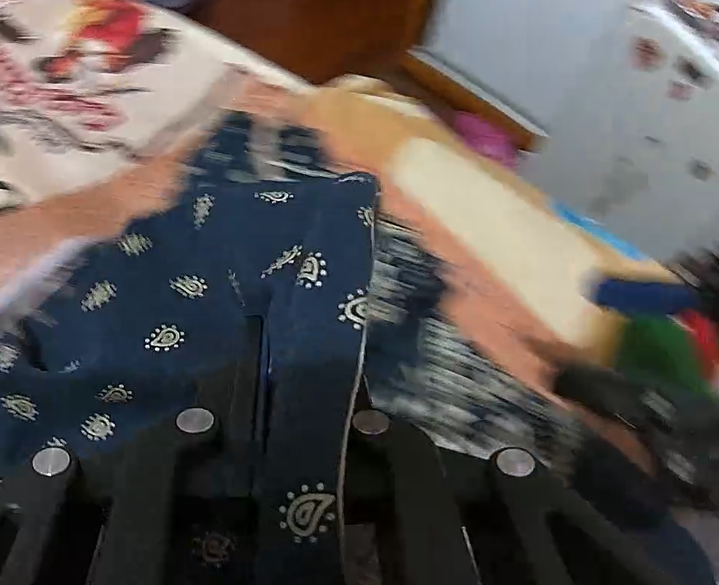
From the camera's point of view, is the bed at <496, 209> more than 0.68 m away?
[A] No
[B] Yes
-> A
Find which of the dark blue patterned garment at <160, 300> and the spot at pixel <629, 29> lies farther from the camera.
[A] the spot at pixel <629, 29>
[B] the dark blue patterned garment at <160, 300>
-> A
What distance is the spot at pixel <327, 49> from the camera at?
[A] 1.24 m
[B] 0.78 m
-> A
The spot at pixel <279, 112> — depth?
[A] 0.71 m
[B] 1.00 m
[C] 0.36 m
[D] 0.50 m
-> C
